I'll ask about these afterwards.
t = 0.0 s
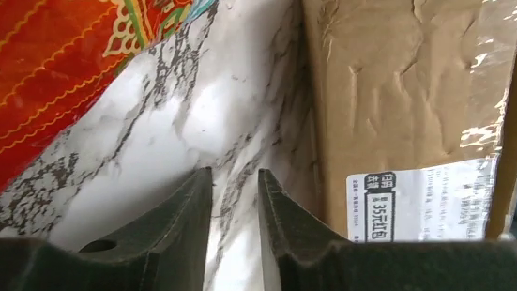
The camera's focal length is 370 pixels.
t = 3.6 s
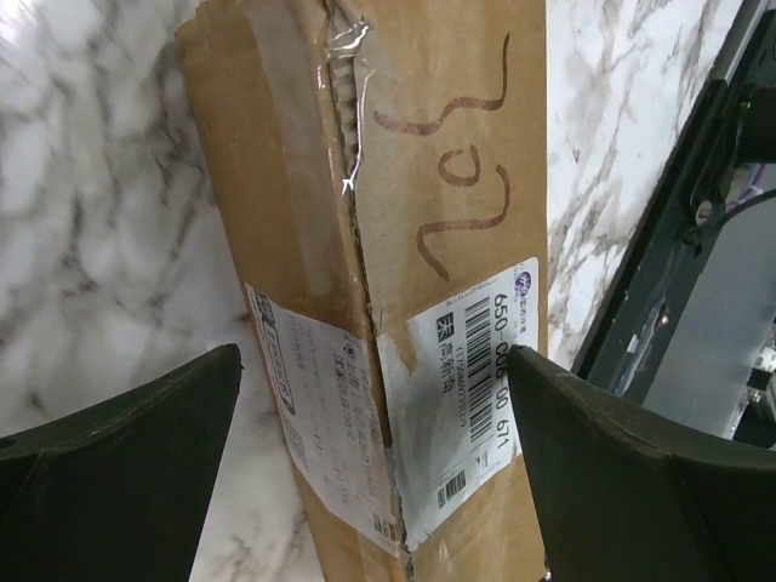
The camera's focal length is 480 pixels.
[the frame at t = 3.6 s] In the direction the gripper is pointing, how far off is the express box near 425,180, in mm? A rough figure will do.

7mm

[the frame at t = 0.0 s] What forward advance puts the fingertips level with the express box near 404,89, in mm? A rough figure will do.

27mm

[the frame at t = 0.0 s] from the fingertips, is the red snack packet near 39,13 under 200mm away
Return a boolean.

true

